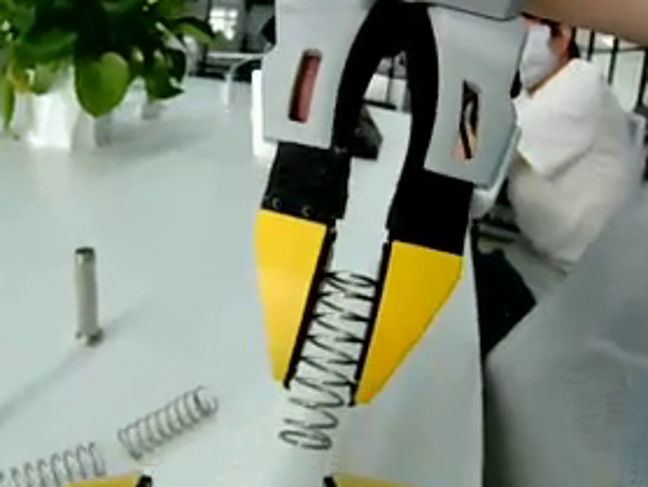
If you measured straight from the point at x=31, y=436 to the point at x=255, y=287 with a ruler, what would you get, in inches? The distance is about 8.0 in.
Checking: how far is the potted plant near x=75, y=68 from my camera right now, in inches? Somewhere near 21.3 in.
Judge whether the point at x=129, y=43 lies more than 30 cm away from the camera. Yes.
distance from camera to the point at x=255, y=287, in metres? Maybe 0.362 m.
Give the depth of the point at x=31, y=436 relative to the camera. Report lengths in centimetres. Estimated at 18.4 cm.
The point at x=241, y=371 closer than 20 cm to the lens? No.
